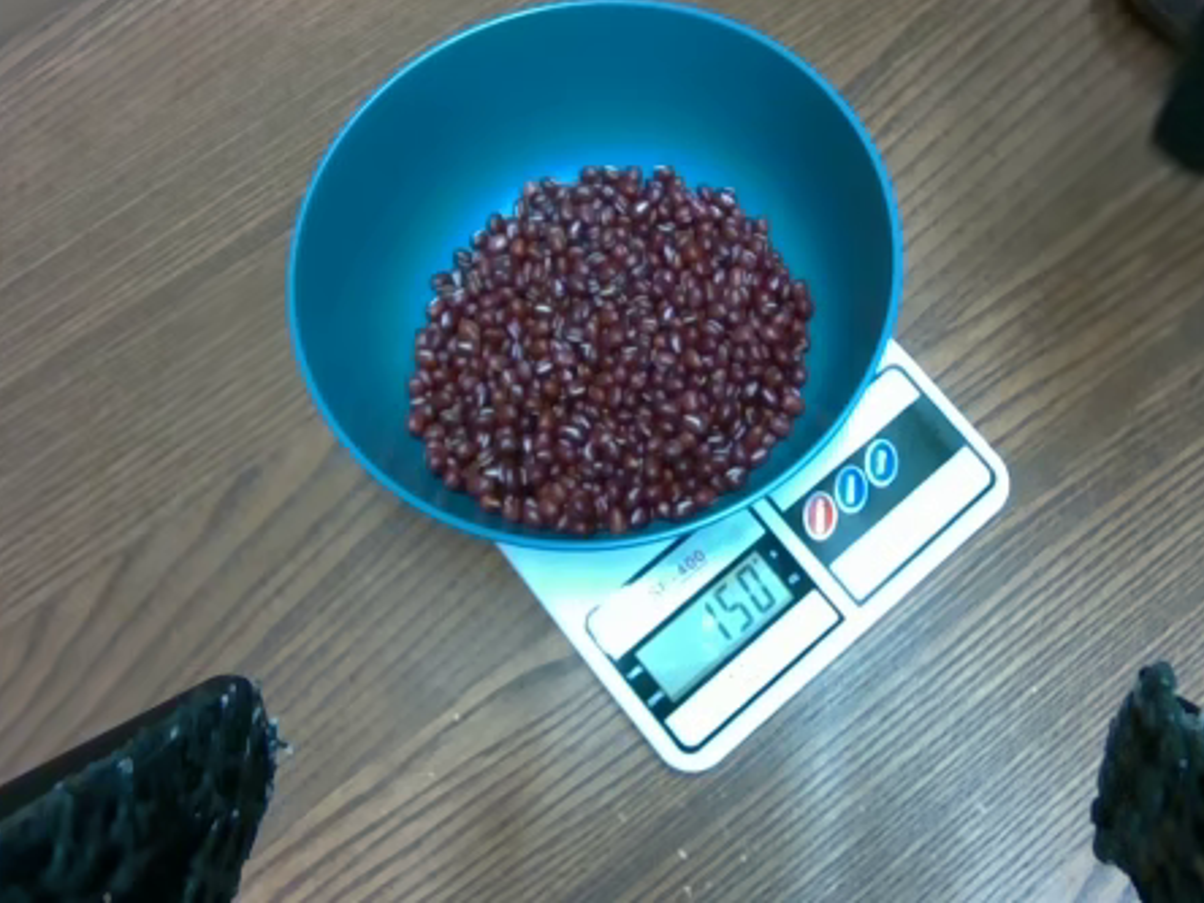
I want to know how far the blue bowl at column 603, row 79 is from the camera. About 29.0 cm
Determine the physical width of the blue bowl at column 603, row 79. About 16.7 cm
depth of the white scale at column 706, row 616 About 29.2 cm
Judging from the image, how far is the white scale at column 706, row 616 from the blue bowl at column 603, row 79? About 18.0 cm
